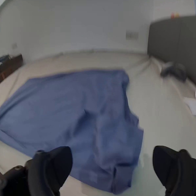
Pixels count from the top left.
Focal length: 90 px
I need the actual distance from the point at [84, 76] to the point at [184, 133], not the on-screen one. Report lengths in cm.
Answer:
41.6 cm
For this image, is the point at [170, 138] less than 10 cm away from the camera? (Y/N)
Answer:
N
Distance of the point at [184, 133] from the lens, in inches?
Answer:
The point at [184, 133] sits about 5.8 in away.
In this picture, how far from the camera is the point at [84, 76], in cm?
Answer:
Its depth is about 40.3 cm.
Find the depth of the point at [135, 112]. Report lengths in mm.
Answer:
Maybe 226 mm.
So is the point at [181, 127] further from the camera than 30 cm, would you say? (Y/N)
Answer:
N
